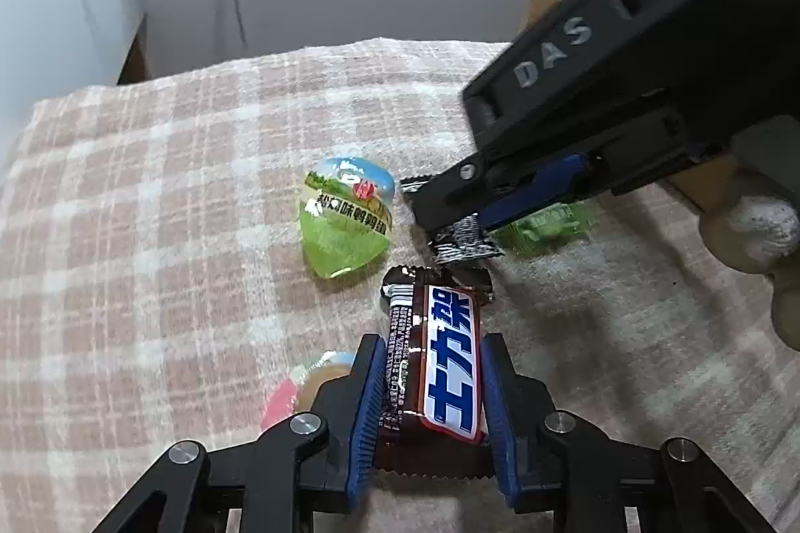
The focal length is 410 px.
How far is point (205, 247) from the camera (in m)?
0.145
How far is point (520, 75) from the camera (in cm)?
8.1
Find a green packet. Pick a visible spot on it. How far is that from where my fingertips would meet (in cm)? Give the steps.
Where the fingertips would meet: pixel (431, 346), depth: about 13.1 cm
Green packet: pixel (346, 196), depth: about 15.2 cm
Ahead = object depth - fingertip depth = 15.2 - 13.1 = 2.1 cm
Right of the fingertips: about -3.2 cm
Down from the fingertips: about -5.1 cm
Straight-line distance = sqrt(ahead^2 + right^2 + down^2) = sqrt(2.1^2 + (-3.2)^2 + (-5.1)^2) = 6.4 cm
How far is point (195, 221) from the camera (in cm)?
15.0
